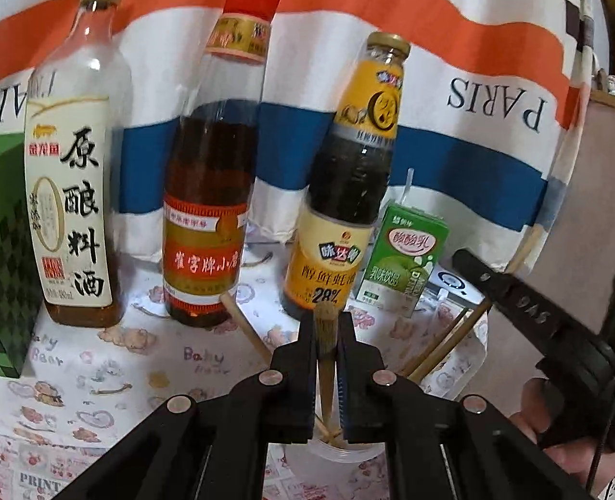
[request] I'd like the distance from the camera to the spot at (371, 300). Measure in mm. No need to be exact.
[reply] 304 mm
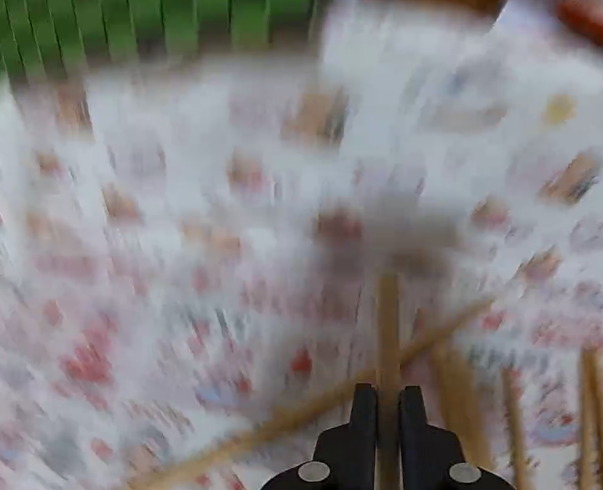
[request] I'd like the distance from the camera to the spot at (292, 55). Measure in mm. No need to be exact.
[reply] 154 mm
